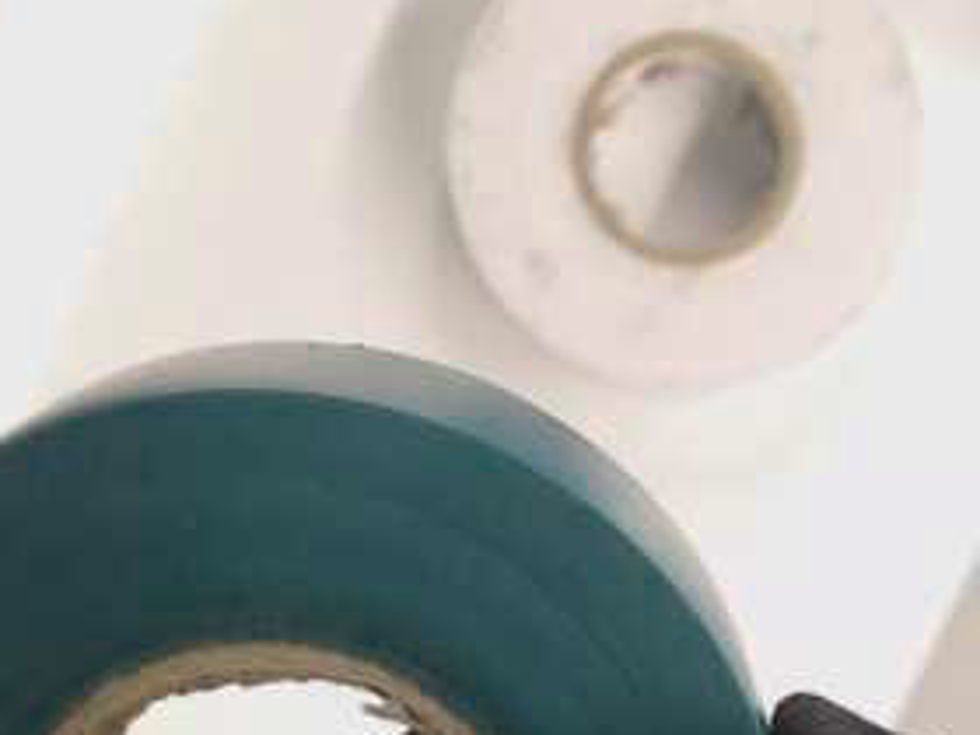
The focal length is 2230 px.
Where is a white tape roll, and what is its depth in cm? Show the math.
Location: (687, 103)
Opposite edges: (449, 152), (915, 152)
Size in the image = 915 − 449 = 466 px
Real size ≈ 7.6 cm
Distance = focal length × real size / size in the image = 2230 × 7.6 / 466 = 36.4 cm
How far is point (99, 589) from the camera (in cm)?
14.3
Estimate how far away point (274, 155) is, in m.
0.383
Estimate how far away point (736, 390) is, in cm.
38.7
